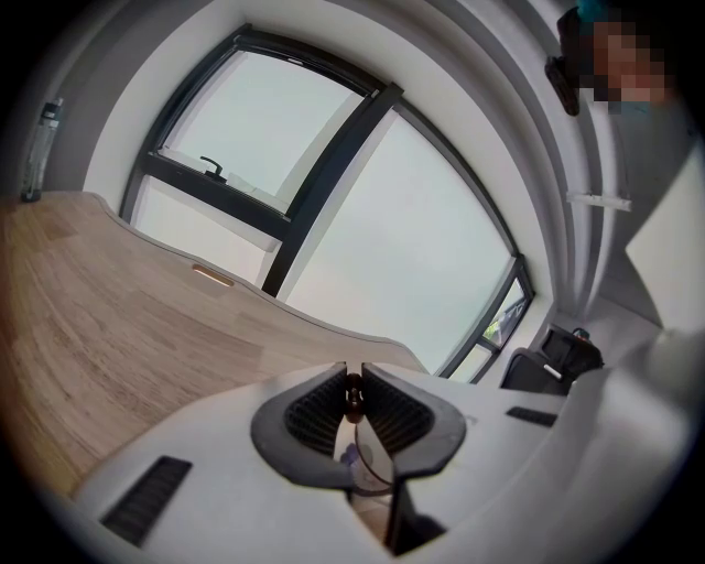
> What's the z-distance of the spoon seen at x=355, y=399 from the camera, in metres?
About 0.088 metres.
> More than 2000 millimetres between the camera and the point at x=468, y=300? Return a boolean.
False
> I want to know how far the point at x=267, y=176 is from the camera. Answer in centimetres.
Estimated at 62.1 centimetres.
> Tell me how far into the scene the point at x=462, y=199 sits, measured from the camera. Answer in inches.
Around 34.9 inches.
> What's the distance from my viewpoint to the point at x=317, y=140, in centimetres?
That's 61.2 centimetres.
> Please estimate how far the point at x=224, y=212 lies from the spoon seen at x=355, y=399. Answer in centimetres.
About 82.4 centimetres.
